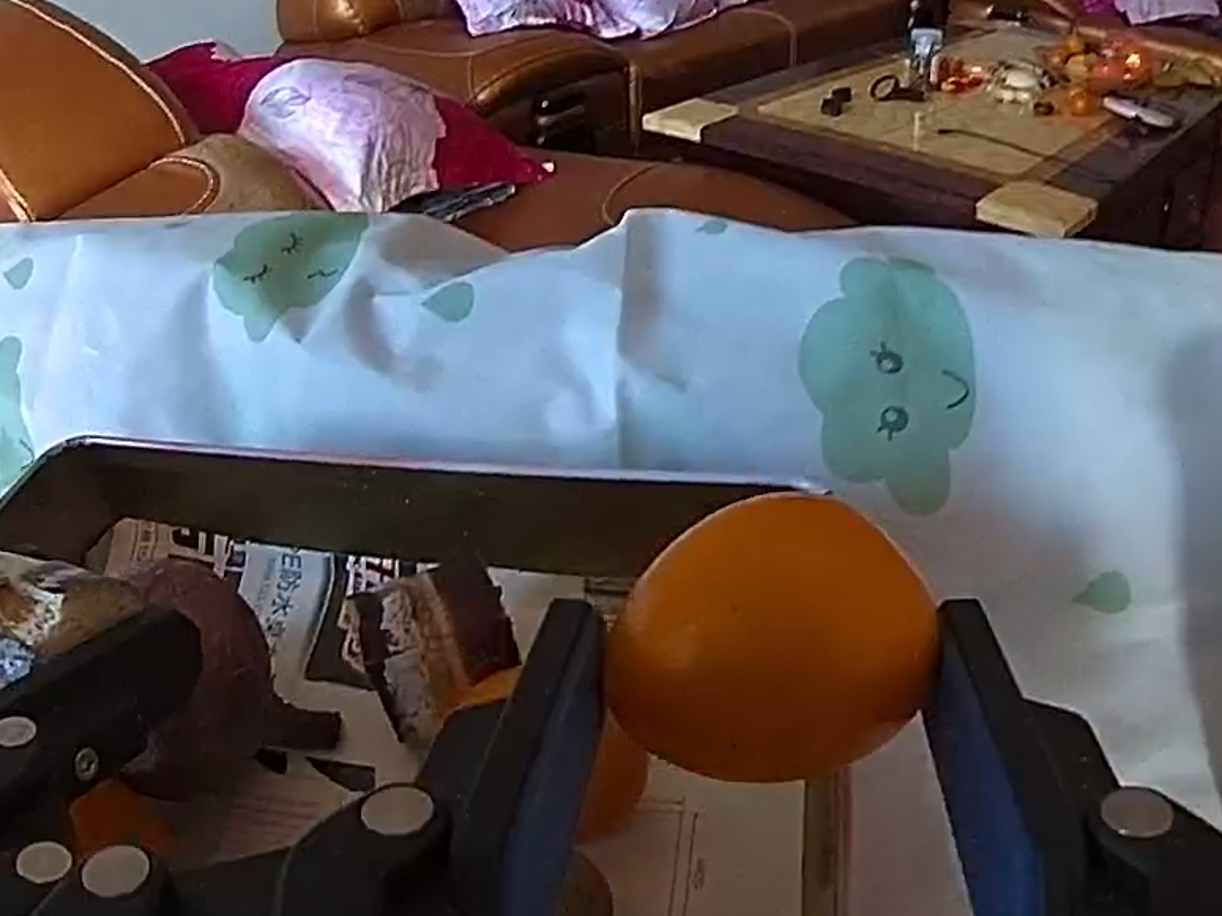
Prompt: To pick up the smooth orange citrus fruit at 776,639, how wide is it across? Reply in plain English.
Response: 3.7 centimetres, roughly.

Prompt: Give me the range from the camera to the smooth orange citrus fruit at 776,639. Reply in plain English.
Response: It's about 10.1 centimetres away.

